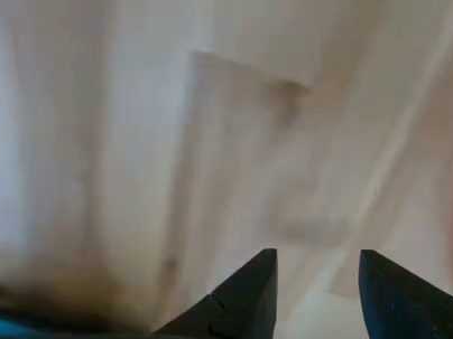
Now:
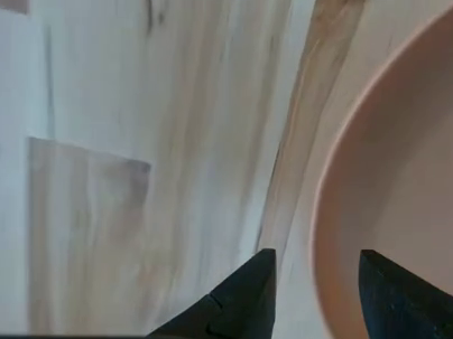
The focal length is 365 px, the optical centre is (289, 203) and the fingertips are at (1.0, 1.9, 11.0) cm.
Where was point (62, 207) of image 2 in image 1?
[212, 126]
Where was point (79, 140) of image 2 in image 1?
[240, 56]
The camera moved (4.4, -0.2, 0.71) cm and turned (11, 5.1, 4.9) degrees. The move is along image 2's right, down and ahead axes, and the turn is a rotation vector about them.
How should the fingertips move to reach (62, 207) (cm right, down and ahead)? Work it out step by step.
Match in image 1: (212, 126)
Lens distortion: small
Corrected for the turn = (212, 126) rotated by (-11, -5.1, -4.9) degrees = (176, 204)
Shift in x = 176 - 62 = 114 px
Pixels from centre = 176 - 289 = -113 px
Depth = (focal length * move right - pixels from centre * move ahead) / shift = (365 * 4.4 - (-113) * 0.71) / 114 = (1606 - (-80.23)) / 114 = 1686.23 / 114 = 14.8 cm
Right of the camera = (x - centre x) * depth / focal length = (62 - 289) * 14.8 / 365 = -9.2 cm
Down from the camera = (y - centre y) * depth / focal length = (207 - 203) * 14.8 / 365 = 0.2 cm
From the fingertips = (right, down, depth) - fingertips = (-9.2, 0.2, 14.8) - (1.0, 1.9, 11.0) = (-10.2, -1.7, 3.8) cm
Between the fingers? no
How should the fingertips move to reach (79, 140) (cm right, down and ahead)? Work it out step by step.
Match in image 1: (240, 56)
Lens distortion: small
Corrected for the turn = (240, 56) rotated by (-11, -5.1, -4.9) degrees = (201, 136)
Shift in x = 201 - 79 = 122 px
Pixels from centre = 201 - 289 = -88 px
Depth = (focal length * move right - pixels from centre * move ahead) / shift = (365 * 4.4 - (-88) * 0.71) / 122 = (1606 - (-62.48)) / 122 = 1668.48 / 122 = 13.7 cm
Right of the camera = (x - centre x) * depth / focal length = (79 - 289) * 13.7 / 365 = -7.9 cm
Down from the camera = (y - centre y) * depth / focal length = (140 - 203) * 13.7 / 365 = -2.4 cm
From the fingertips = (right, down, depth) - fingertips = (-7.9, -2.4, 13.7) - (1.0, 1.9, 11.0) = (-8.9, -4.3, 2.7) cm
Between the fingers? no
